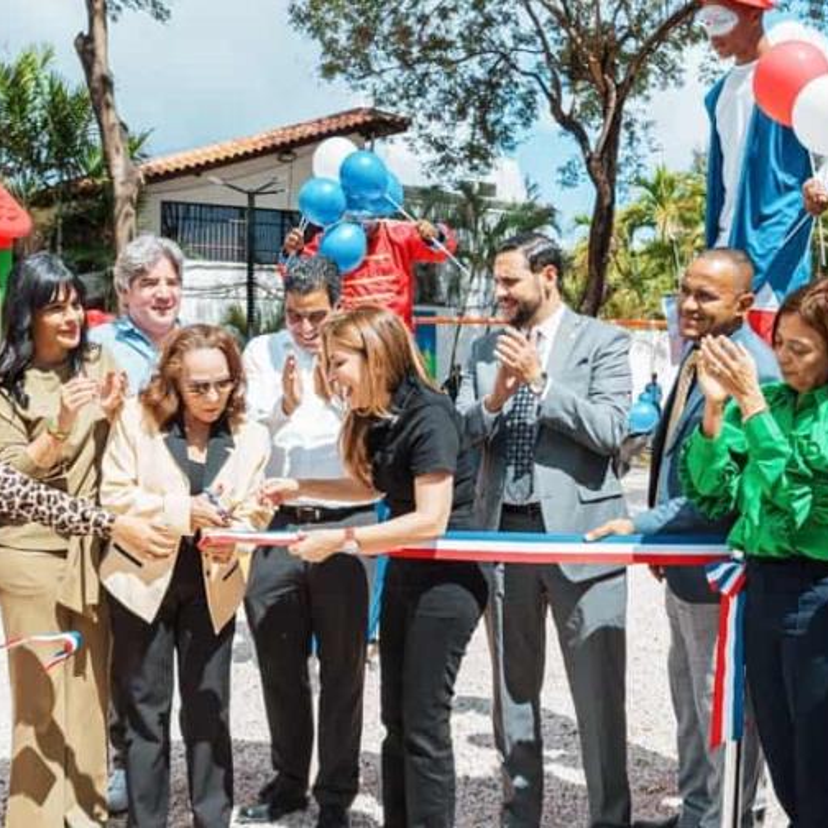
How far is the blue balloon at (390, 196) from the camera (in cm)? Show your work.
Edges: (389, 169), (381, 216)
Physical size ≈ 30.6 cm
Size in pixels = sqrt((389 - 381)^2 + (216 - 169)^2) = 48 px
Focal length ≈ 1130 px
Depth = focal length * physical size / size in pixels = 1130 * 30.6 / 48 = 720.4 cm
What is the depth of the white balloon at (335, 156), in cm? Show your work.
Edges: (314, 150), (356, 150)
Physical size ≈ 29.1 cm
Size in pixels = 356 - 314 = 42 px
Depth = focal length * physical size / size in pixels = 1130 * 29.1 / 42 = 782.9 cm
